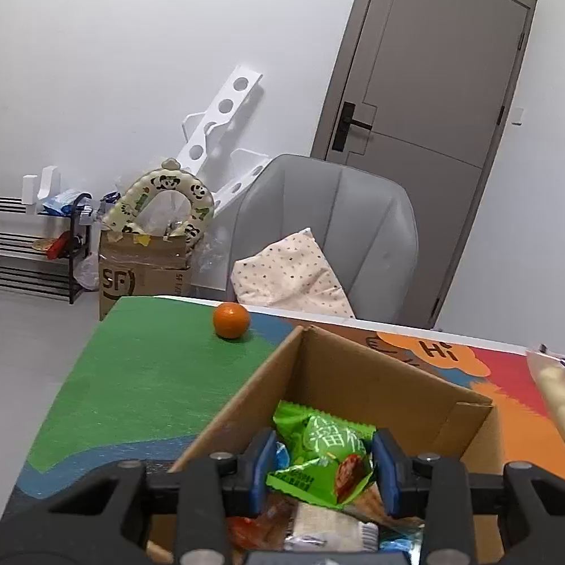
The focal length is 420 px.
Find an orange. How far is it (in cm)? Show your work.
Location: (232, 321)
Endpoints: (212, 321), (250, 321)
Apparent size = 250 - 212 = 38 px
Actual size ~ 4.1 cm
Depth = focal length * actual size / apparent size = 420 * 4.1 / 38 = 45.3 cm
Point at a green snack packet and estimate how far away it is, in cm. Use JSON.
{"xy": [330, 458], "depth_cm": 13.9}
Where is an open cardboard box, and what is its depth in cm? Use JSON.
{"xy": [375, 391], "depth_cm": 30.4}
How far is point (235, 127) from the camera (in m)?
1.655
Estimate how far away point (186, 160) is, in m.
1.582
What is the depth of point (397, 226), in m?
1.036
